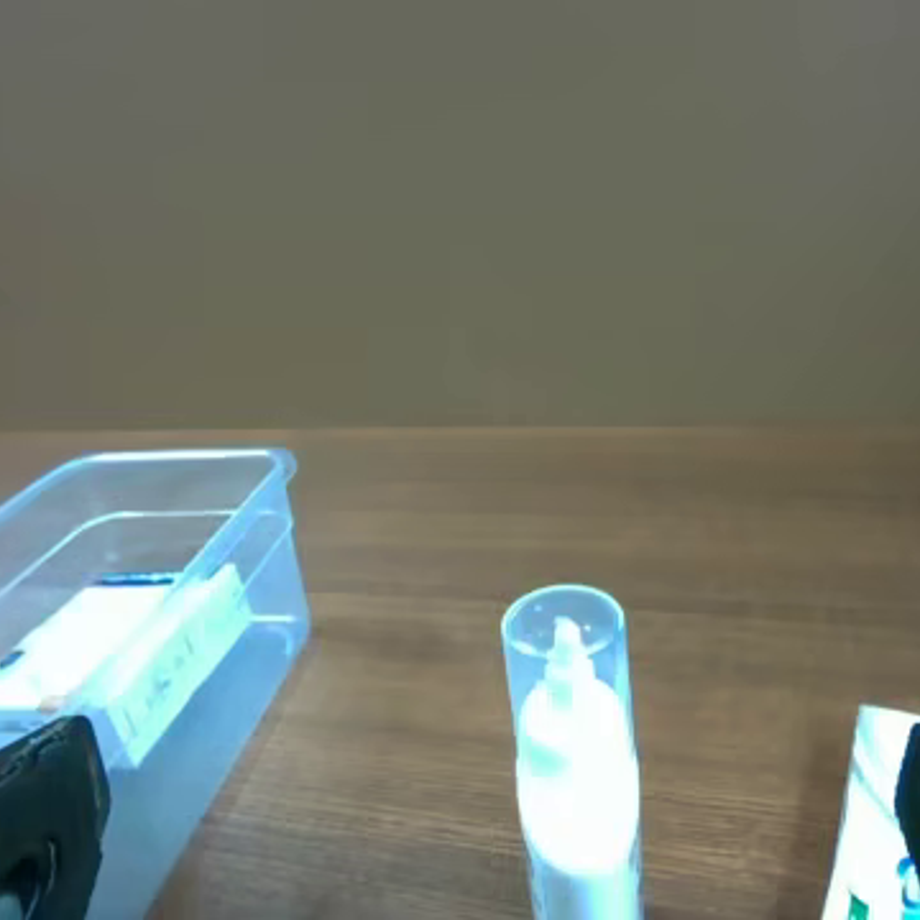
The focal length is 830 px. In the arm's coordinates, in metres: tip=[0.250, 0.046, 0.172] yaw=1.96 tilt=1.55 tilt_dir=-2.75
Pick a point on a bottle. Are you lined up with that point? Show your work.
Bottle: pixel (563, 622)
Going straight down, the gripper lands: below the picture
Gap right in the picture ≈ 0.004 m
Gap up in the picture ≈ 0.089 m
Picture right, in the arm's axes = (cos(yaw), sin(yaw)) = (cos(1.96), sin(1.96)) = (-0.379, 0.925)
Picture up, in the arm's axes = (-sin(yaw), cos(yaw)) = (-0.925, -0.379)
Move = gap right · picture right + gap up · picture up = 0.004 · (-0.379, 0.925) + 0.089 · (-0.925, -0.379) = (-0.084, -0.030) m
Goal = tip + move = (0.250, 0.046) + (-0.084, -0.030) = (0.166, 0.016) m
Distance to move = √((-0.084)² + (-0.030)²) = 0.089 m
Lined up (within 0.02 m)? 0.089 ≥ 0.02, so no
